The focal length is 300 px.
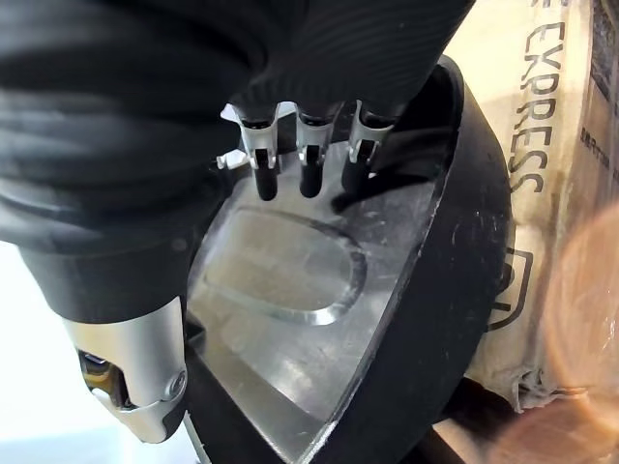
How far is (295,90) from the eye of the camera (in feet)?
0.26

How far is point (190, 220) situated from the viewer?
0.06m

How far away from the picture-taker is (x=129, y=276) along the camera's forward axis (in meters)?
0.06

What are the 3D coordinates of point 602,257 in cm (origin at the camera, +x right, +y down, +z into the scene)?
(11.9, 0.4, 11.7)

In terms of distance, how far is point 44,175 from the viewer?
0.147 feet

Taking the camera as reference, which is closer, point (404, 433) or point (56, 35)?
point (56, 35)

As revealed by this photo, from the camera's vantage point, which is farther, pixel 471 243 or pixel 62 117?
pixel 471 243

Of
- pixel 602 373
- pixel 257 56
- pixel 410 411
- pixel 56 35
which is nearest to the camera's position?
pixel 56 35

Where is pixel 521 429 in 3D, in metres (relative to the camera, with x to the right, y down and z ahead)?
(0.089, 0.072, 0.119)

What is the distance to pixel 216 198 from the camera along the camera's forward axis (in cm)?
6.5

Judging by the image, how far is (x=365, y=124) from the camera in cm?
12.0

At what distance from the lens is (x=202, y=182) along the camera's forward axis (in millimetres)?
62

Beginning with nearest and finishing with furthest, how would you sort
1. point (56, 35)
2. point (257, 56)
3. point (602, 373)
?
point (56, 35) → point (257, 56) → point (602, 373)

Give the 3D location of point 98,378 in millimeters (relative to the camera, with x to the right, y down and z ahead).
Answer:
(-47, 32, 73)

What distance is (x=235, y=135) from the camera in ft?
0.21

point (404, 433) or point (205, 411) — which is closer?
point (404, 433)

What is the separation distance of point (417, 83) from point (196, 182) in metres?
0.06

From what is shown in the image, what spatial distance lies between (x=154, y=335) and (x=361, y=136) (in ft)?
0.36

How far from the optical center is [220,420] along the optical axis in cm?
13.3

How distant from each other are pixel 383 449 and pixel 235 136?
0.08 meters

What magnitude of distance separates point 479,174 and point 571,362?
0.271 feet

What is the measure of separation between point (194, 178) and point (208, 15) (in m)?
0.03

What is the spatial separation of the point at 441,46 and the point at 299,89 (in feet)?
0.11
